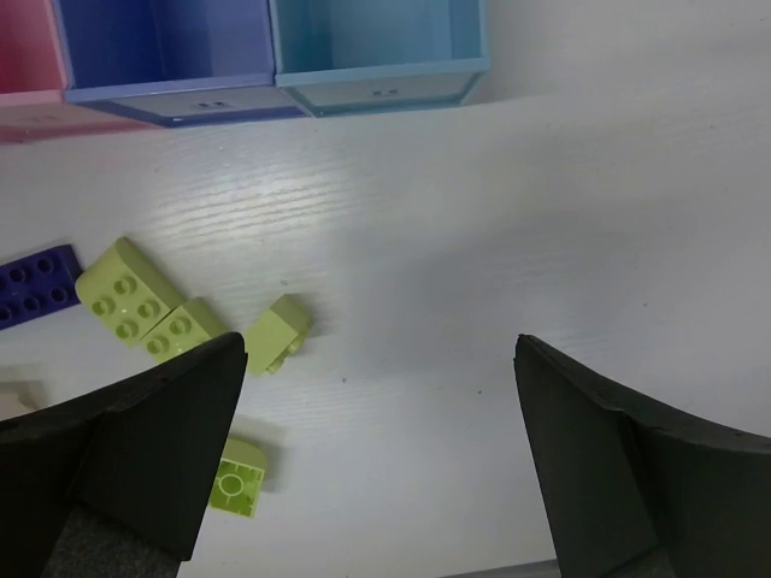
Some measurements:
The gripper lines up with the pale yellow-green studded plastic brick near (122, 288) by moving to the left.
The translation of the small green brick near (190, 324) that puts it where the pale yellow-green studded plastic brick near (122, 288) is, in camera coordinates, is 3.3 cm to the left, 1.8 cm up and 0.4 cm back.
